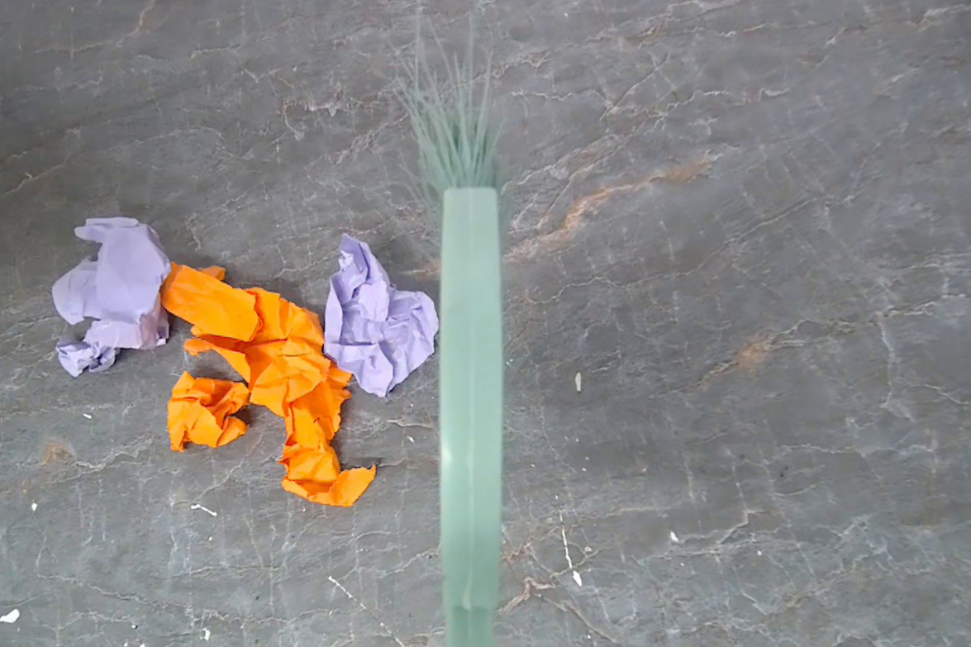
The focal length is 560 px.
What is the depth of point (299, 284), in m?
0.318
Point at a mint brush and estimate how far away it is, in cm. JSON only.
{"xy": [473, 568], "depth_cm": 8.3}
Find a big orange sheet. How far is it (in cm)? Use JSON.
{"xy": [258, 330], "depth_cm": 30.5}
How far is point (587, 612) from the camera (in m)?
0.257
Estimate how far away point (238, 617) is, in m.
0.278
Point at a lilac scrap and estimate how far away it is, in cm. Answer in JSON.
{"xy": [378, 320], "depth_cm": 29.0}
